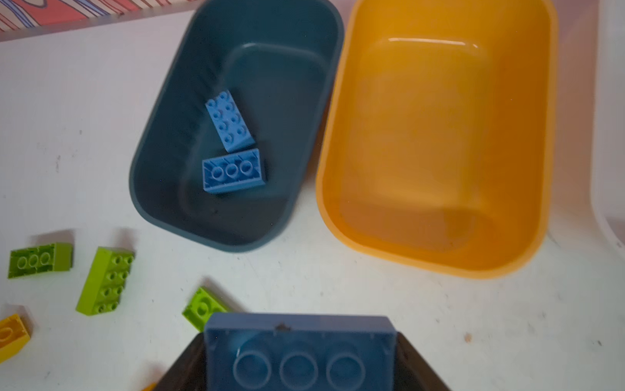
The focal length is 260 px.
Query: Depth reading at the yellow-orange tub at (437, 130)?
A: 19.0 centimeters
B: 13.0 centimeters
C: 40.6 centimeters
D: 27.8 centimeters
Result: D
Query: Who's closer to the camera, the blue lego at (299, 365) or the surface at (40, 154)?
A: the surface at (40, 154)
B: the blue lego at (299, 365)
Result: B
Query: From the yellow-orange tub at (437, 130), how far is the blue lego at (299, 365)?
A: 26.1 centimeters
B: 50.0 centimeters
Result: A
